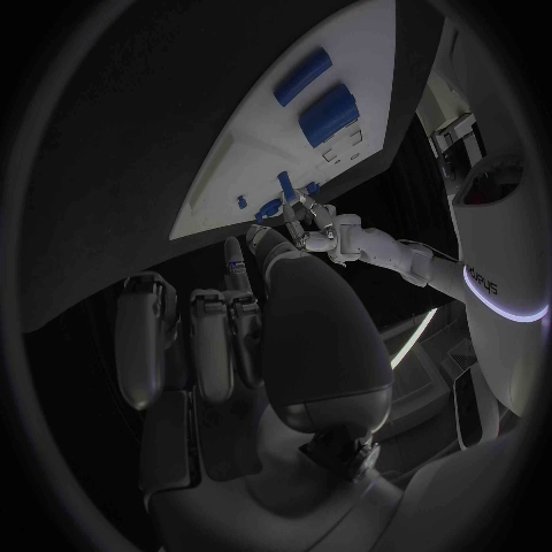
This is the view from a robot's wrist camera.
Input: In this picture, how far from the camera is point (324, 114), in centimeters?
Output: I'd estimate 10.5 cm.
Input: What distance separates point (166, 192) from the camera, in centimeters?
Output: About 14.9 cm.
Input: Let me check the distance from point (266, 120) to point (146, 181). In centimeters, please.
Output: About 12.5 cm, straight-line.
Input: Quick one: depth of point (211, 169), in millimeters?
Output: About 141 mm.
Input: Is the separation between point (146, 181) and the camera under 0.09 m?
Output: Nope.
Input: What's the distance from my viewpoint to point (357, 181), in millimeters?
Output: About 533 mm.
